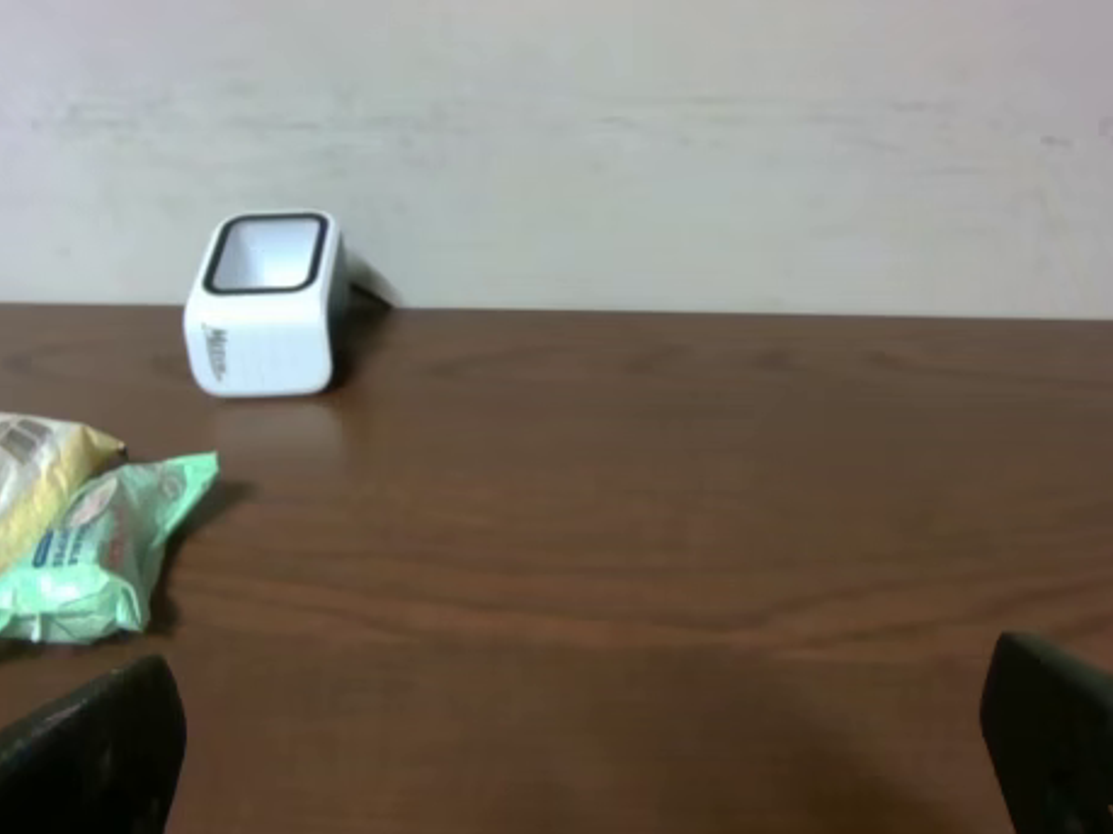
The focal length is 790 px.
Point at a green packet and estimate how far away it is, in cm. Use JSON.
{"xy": [71, 595], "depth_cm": 30.4}
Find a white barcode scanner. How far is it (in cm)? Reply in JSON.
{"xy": [270, 292], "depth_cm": 47.9}
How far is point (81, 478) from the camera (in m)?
0.39
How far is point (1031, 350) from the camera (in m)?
0.53
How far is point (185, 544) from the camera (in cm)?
37.7
